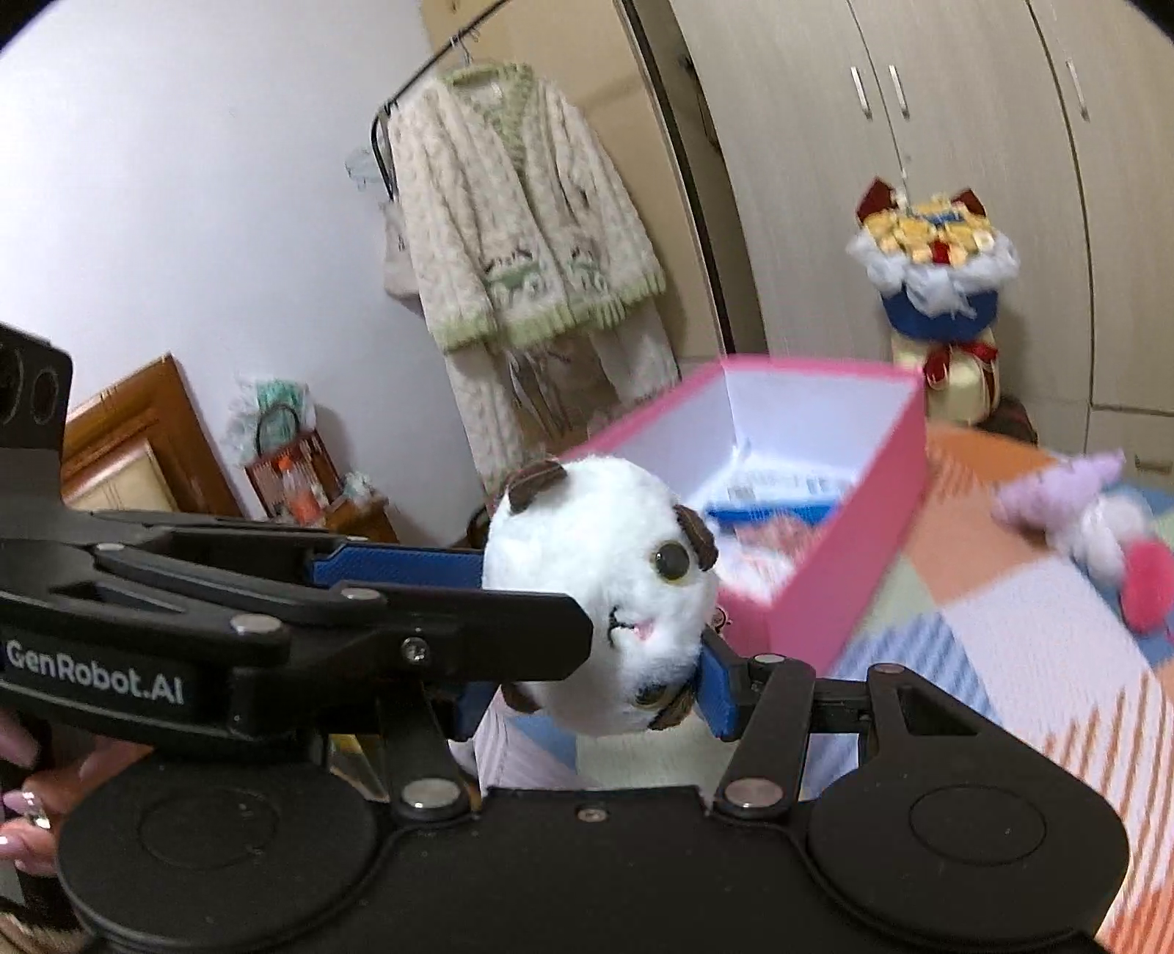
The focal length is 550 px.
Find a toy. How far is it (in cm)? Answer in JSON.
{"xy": [596, 531], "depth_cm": 12.2}
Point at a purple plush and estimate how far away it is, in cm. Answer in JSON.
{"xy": [1049, 498], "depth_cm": 27.7}
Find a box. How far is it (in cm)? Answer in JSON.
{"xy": [853, 419], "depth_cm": 43.9}
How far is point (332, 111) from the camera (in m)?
1.167
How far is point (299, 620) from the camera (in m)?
0.075
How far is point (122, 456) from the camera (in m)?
1.004
